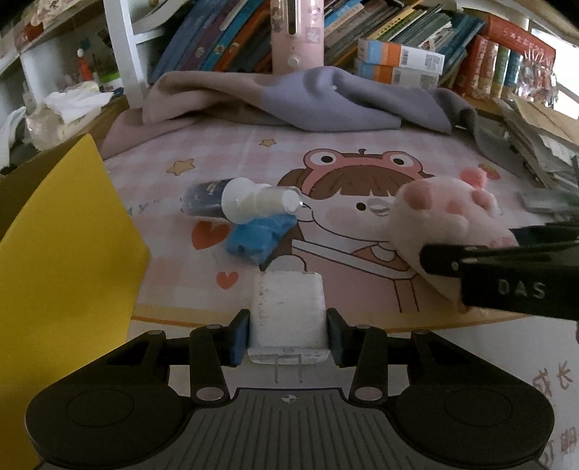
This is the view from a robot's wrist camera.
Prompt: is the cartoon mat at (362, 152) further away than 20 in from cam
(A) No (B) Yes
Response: (A) No

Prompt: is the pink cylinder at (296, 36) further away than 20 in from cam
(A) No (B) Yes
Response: (A) No

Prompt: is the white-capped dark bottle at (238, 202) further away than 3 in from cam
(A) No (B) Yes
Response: (B) Yes

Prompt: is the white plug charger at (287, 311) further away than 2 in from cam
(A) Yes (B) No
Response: (A) Yes

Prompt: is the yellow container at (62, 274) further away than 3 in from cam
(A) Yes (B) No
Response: (A) Yes

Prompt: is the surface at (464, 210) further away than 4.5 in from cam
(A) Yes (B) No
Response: (A) Yes

